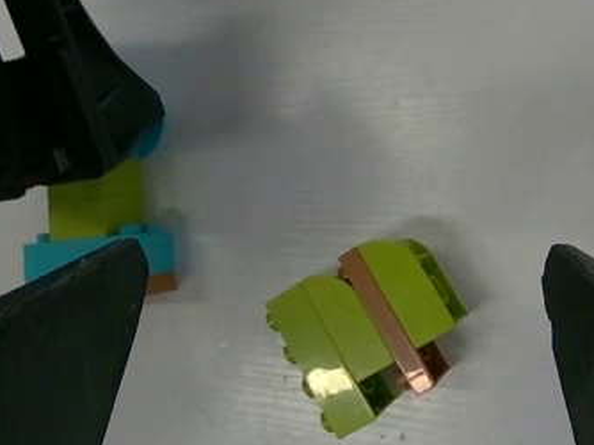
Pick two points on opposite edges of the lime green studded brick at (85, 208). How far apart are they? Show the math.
Physical size ≈ 4.4 cm
Edges: (51, 221), (143, 189)
Apparent size = √((143 − 51)² + (221 − 189)²) = 97 px
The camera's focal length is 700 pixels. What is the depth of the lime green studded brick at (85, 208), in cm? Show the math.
Distance from the camera = focal length × physical size / apparent size = 700 × 4.4 / 97 = 31.8 cm
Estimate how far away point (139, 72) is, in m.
0.353
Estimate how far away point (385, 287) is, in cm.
27.9
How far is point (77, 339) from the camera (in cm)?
11.8
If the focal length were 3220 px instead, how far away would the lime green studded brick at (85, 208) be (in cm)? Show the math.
Distance from the camera = focal length × physical size / apparent size = 3220 × 4.4 / 97 = 146.1 cm
